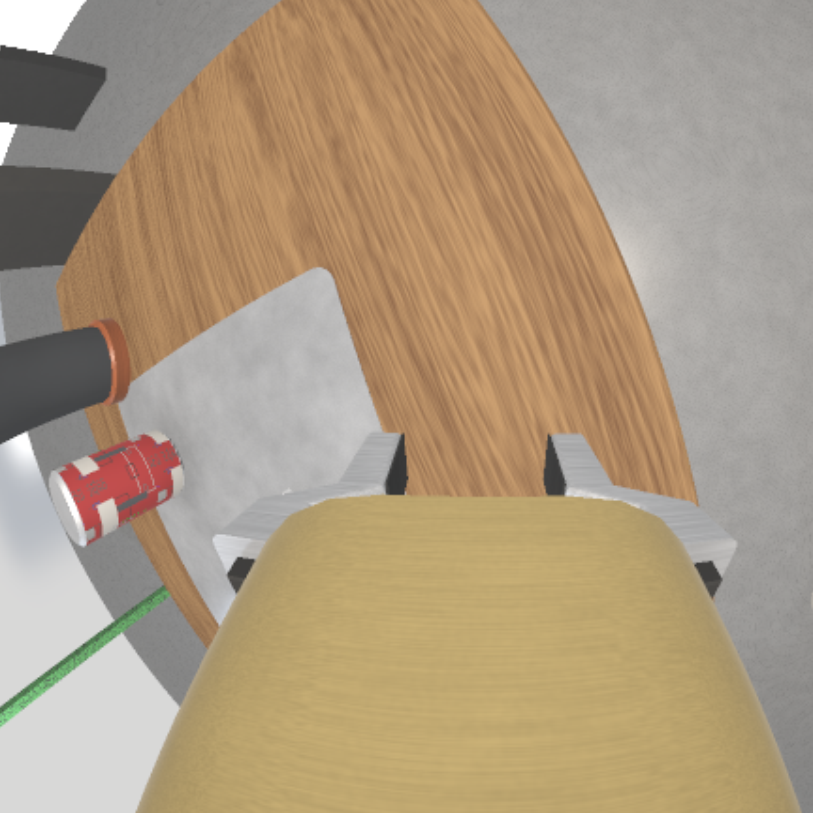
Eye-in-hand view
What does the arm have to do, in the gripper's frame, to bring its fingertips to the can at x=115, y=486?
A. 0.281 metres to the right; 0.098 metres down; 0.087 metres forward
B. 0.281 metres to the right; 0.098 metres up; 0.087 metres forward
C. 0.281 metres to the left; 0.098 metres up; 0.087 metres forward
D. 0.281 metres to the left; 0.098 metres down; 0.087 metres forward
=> D. 0.281 metres to the left; 0.098 metres down; 0.087 metres forward
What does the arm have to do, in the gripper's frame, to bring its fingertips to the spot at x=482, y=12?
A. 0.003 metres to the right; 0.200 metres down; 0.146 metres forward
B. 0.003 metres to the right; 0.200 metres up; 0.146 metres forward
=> B. 0.003 metres to the right; 0.200 metres up; 0.146 metres forward
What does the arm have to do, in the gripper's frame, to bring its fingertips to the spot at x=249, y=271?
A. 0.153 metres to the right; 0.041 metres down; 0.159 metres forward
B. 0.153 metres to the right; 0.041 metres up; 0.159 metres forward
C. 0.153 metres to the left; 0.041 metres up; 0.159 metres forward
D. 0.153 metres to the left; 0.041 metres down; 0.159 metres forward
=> C. 0.153 metres to the left; 0.041 metres up; 0.159 metres forward
